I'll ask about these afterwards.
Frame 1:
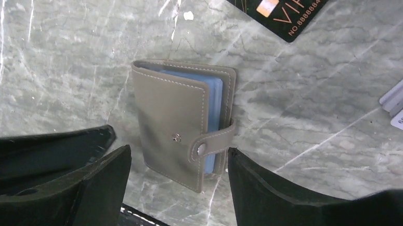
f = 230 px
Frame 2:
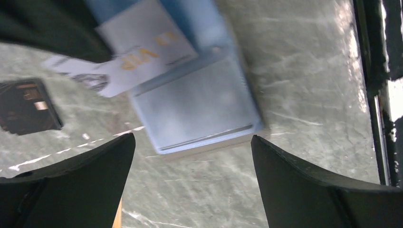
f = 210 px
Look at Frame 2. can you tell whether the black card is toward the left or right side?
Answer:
left
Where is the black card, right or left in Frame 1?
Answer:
right
